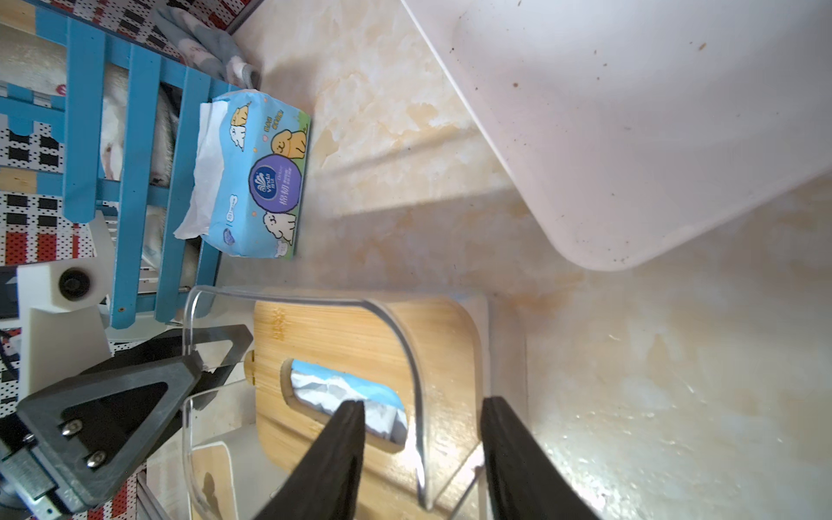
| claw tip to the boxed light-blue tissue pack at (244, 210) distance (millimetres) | 239 |
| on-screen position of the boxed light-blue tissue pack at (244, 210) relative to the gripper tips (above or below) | above |
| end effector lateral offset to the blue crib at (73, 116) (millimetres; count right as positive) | -312 |
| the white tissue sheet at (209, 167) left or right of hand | left |
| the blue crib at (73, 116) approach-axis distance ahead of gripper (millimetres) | 220 |
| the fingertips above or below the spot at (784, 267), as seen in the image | below |
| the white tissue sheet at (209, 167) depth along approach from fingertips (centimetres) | 22.9 |
